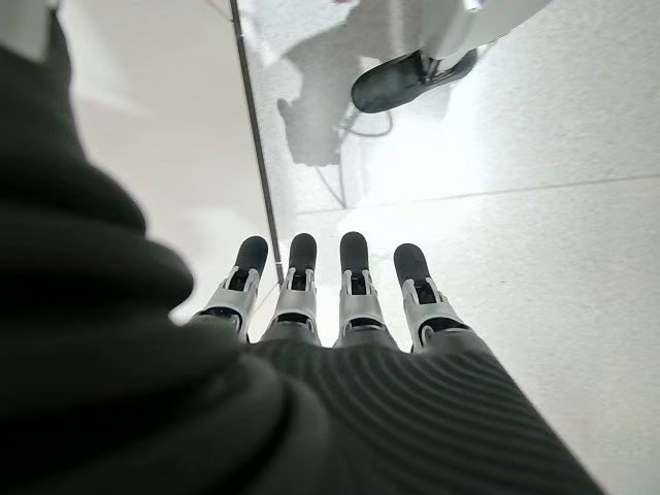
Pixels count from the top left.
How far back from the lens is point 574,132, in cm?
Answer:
49.1 cm.
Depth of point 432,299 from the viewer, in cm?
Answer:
10.0 cm.
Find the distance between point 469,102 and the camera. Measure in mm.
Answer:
502 mm.
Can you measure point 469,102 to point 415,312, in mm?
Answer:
507 mm.
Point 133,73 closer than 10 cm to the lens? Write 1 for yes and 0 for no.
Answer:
0
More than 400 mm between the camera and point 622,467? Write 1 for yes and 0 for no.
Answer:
1
